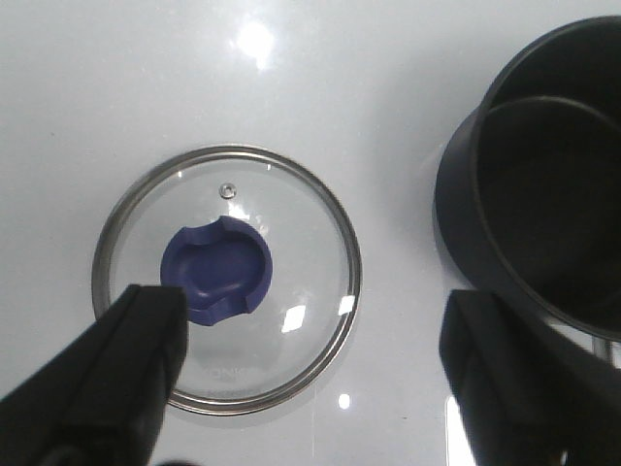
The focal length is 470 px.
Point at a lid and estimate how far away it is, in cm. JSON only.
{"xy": [231, 223], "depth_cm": 27.0}
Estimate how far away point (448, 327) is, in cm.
10.4
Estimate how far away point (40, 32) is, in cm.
34.9
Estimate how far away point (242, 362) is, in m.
0.31
